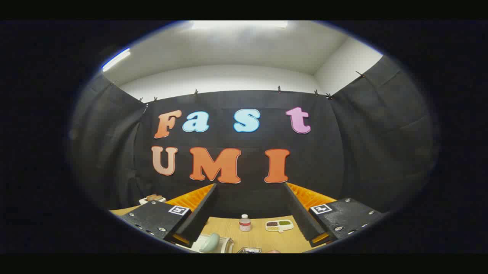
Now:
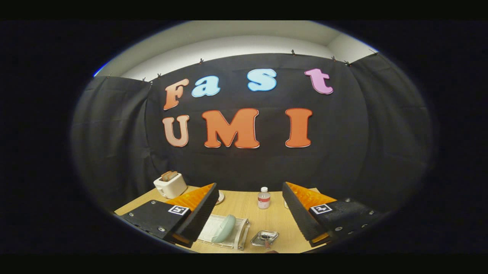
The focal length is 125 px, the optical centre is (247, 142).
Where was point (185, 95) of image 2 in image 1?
[176, 127]
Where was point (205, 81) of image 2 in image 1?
[196, 116]
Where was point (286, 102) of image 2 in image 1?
[267, 143]
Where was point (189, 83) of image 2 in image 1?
[181, 115]
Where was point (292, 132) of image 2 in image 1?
[271, 170]
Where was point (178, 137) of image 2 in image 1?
[165, 166]
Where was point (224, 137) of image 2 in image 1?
[208, 172]
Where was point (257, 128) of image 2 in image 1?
[239, 166]
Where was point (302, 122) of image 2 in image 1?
[280, 161]
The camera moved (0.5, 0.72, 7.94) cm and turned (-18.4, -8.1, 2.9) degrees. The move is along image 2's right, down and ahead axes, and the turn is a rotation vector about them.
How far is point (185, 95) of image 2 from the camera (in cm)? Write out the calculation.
Match in image 1: (176, 127)
Lens distortion: too large to triangulate
Depth ≈ 81.2 cm
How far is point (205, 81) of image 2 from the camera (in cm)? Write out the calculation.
Match in image 1: (196, 116)
Lens distortion: too large to triangulate
Depth ≈ 77.0 cm
